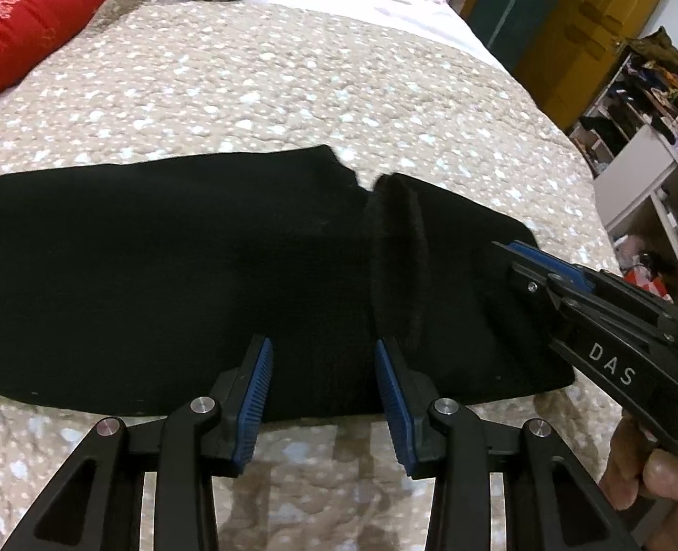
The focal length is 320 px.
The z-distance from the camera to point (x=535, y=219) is 10.5 in.
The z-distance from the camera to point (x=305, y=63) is 11.5 in.
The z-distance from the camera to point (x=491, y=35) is 85.3 in.
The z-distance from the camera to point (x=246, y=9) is 14.0 in.
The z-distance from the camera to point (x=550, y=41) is 71.6 in.
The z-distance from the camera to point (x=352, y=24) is 16.2 in.
